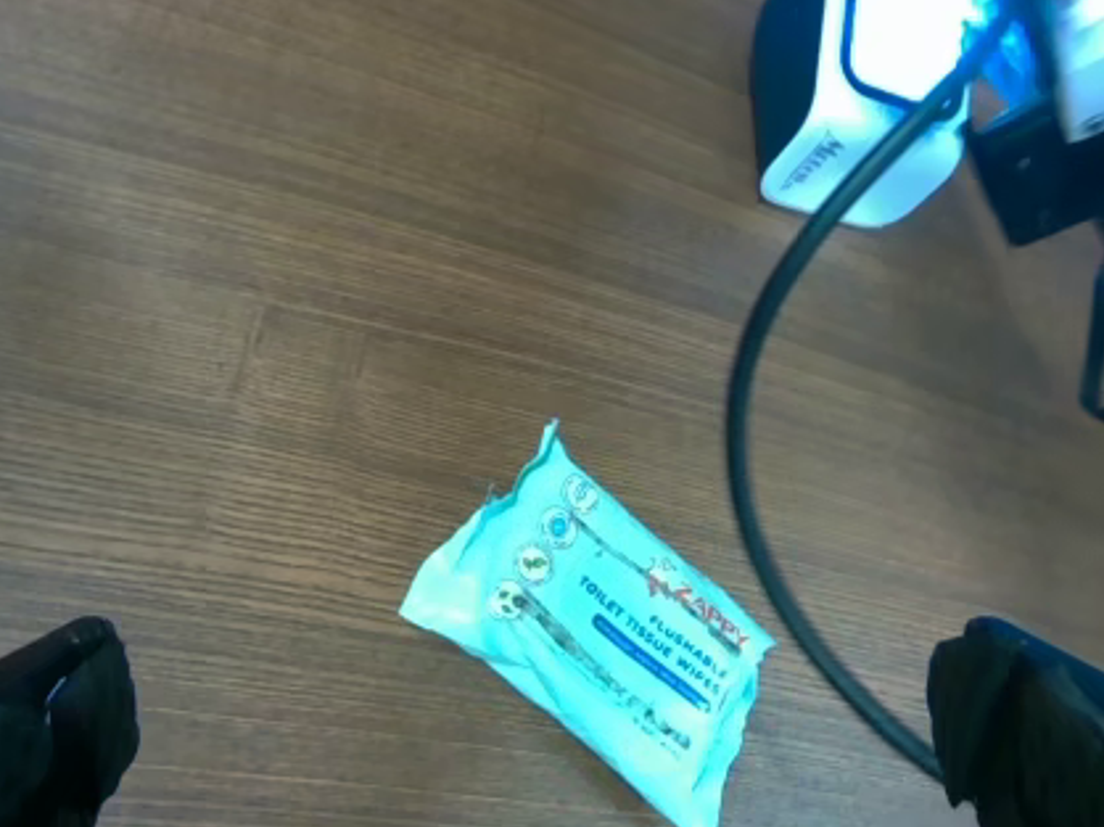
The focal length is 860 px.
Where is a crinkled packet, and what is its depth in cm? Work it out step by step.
Position in the image: (558, 593)
Edge pixels: (472, 514), (733, 754)
Size in the image = √((733 - 472)² + (754 - 514)²) = 355 px
Actual size ≈ 11.9 cm
Depth = focal length · actual size / size in the image = 860 · 11.9 / 355 = 28.8 cm
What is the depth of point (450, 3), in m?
0.390
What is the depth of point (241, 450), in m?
0.283
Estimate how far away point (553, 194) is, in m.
0.374
